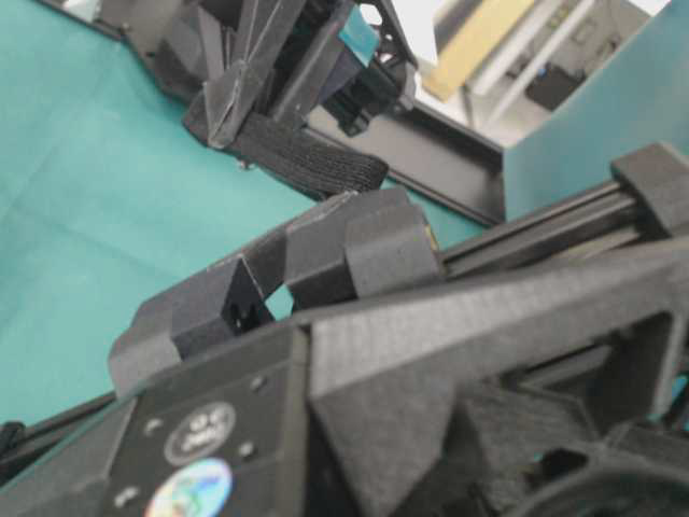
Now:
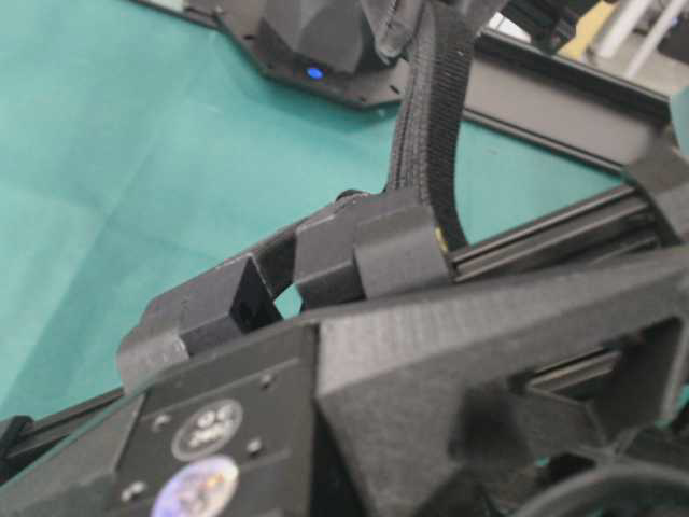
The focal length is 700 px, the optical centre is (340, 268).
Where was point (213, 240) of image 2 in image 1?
[106, 230]
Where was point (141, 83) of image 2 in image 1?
[50, 84]
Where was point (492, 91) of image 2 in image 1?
hidden
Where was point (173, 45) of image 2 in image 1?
[81, 52]
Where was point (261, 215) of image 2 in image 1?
[149, 212]
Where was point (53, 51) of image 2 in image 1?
out of view
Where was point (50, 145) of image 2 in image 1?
out of view
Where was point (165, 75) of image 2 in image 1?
[72, 79]
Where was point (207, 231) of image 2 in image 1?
[101, 221]
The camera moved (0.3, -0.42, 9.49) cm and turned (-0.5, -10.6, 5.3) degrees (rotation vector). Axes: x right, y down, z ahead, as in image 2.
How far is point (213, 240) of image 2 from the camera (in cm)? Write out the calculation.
Same point in image 1: (106, 230)
Lens distortion: small
Without the rotation = (106, 230) rotated by (0.5, 10.6, -5.3) degrees = (240, 241)
Parallax in x = 240 - 213 = 27 px
Pixels from centre = 240 - 340 = -100 px
Depth = (focal length * move right - pixels from centre * move ahead) / parallax = (700 * 0.3 - (-100) * 9.49) / 27 = (210 - (-949)) / 27 = 1159 / 27 = 42.9 cm
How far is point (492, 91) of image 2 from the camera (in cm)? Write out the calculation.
Same point in image 1: hidden, so can't triangulate
Estimated depth: about 67.1 cm
